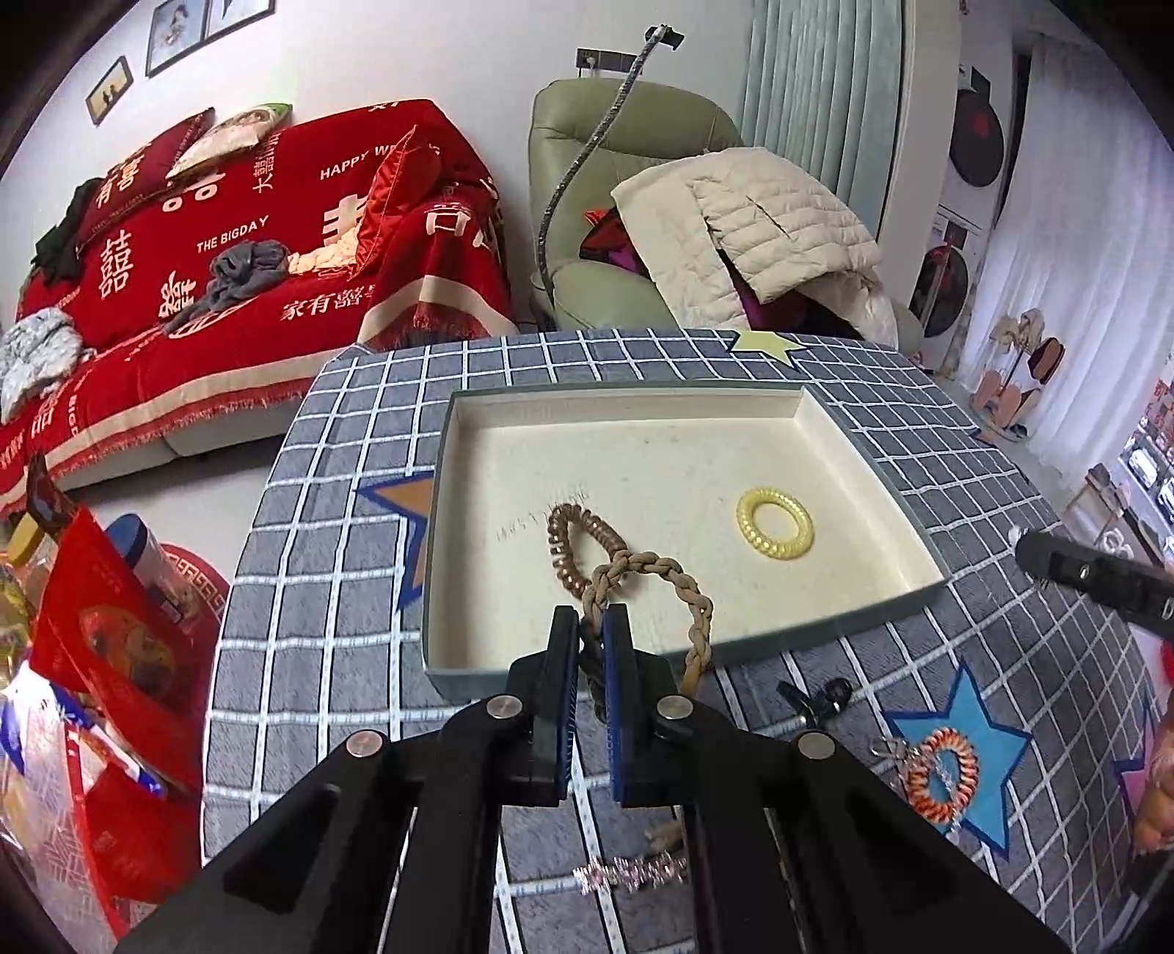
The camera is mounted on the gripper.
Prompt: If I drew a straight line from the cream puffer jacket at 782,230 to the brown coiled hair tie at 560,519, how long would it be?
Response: 66.9 centimeters

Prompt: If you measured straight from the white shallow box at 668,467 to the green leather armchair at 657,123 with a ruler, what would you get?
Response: 130.5 centimeters

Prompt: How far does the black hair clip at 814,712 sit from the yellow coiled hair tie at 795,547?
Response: 10.6 centimeters

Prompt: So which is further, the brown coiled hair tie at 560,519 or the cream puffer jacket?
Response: the cream puffer jacket

